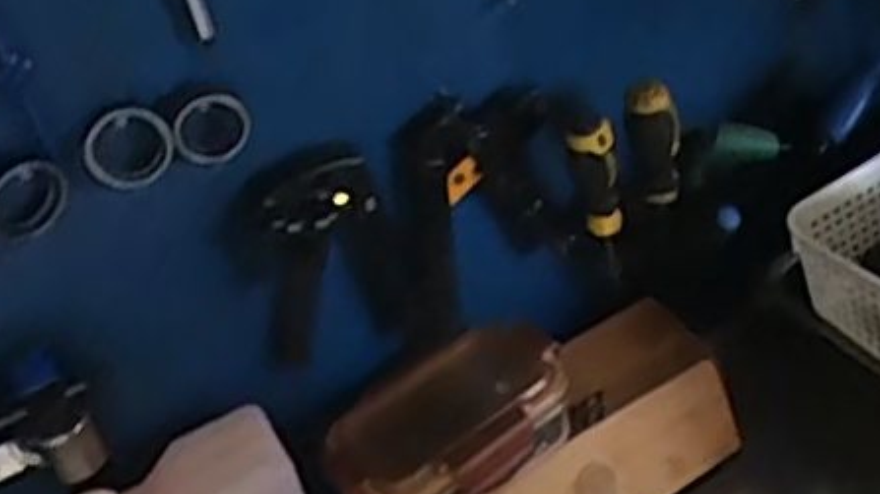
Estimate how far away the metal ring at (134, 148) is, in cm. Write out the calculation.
Endpoints: (81, 148), (174, 147)
Actual span ~ 4.7 cm
Span in the image = sqrt((174 - 81)**2 + (148 - 147)**2) = 93 px
Focal length ~ 1140 px
Depth = focal length * actual span / span in the image = 1140 * 4.7 / 93 = 57.6 cm
